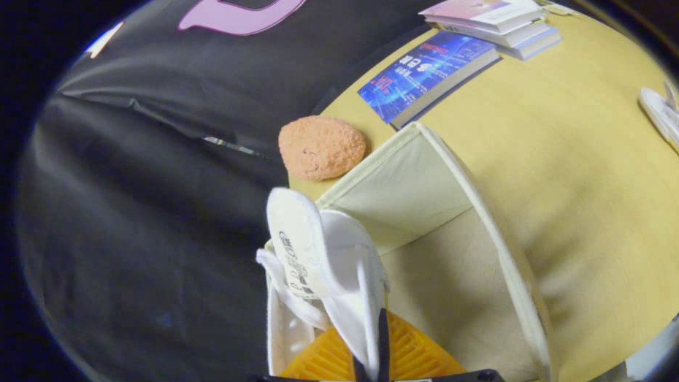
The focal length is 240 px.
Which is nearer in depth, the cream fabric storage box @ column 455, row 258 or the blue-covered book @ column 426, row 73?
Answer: cream fabric storage box
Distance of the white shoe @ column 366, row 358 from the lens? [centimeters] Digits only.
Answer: 8
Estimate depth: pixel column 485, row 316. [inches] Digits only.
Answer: 7
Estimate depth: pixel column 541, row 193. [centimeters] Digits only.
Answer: 20
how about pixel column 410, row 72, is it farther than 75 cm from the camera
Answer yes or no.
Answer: No
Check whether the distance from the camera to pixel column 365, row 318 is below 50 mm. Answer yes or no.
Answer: No
